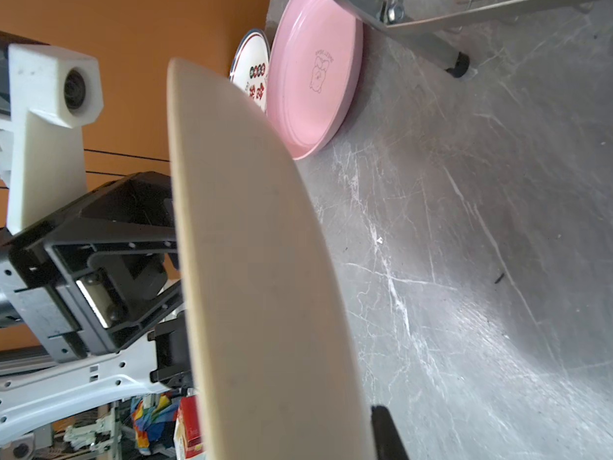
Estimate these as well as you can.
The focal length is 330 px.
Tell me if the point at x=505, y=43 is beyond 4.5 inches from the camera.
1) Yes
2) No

1) Yes

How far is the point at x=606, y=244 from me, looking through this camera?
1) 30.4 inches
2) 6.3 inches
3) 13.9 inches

2) 6.3 inches

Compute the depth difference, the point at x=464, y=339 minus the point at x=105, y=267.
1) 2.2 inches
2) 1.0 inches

1) 2.2 inches

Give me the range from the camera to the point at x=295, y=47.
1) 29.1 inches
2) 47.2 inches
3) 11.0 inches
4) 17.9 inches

4) 17.9 inches

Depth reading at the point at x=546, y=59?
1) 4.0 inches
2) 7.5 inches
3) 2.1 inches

2) 7.5 inches

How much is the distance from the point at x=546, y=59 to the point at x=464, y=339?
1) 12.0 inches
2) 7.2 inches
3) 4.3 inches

2) 7.2 inches

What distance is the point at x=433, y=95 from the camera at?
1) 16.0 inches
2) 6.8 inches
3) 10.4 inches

3) 10.4 inches

